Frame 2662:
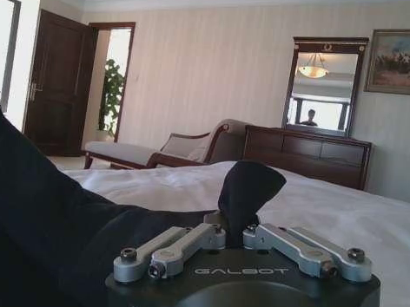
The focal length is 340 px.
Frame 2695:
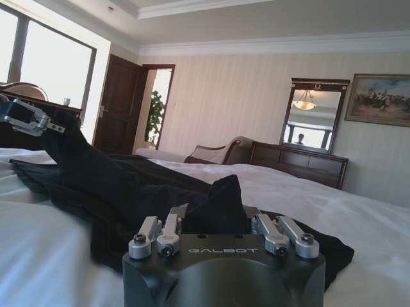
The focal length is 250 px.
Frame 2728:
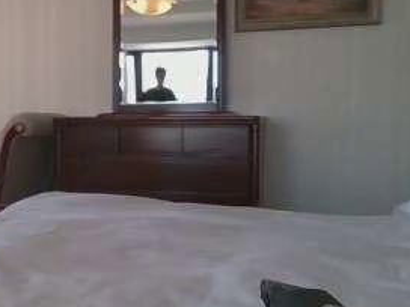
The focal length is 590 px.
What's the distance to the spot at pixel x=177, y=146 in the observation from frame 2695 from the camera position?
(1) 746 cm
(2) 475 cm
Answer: 2
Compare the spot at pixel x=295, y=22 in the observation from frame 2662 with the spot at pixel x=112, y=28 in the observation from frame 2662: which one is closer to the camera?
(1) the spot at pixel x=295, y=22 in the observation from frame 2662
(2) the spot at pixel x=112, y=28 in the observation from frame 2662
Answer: 1
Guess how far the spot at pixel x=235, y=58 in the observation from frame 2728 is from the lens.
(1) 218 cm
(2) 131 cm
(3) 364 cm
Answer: 3
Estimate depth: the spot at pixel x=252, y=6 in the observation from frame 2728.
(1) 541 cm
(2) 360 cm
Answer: 2
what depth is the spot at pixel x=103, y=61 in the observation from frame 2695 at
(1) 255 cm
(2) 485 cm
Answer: 2
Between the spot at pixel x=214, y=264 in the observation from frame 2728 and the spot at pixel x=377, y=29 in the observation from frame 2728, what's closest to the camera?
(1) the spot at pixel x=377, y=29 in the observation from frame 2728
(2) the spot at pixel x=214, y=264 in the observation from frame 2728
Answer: 2
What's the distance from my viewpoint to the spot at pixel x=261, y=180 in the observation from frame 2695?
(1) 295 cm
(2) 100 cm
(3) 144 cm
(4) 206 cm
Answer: 2
